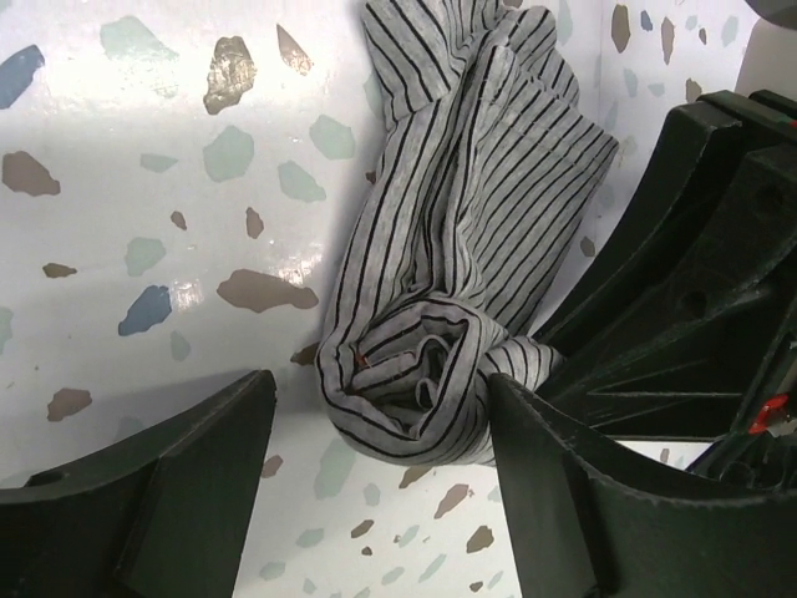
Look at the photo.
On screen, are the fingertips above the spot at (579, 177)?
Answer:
No
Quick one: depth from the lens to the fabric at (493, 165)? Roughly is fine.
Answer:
Around 17 cm
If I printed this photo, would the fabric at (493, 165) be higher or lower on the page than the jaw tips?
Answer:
Higher
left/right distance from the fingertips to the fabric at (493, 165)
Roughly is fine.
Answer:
Right 4 cm
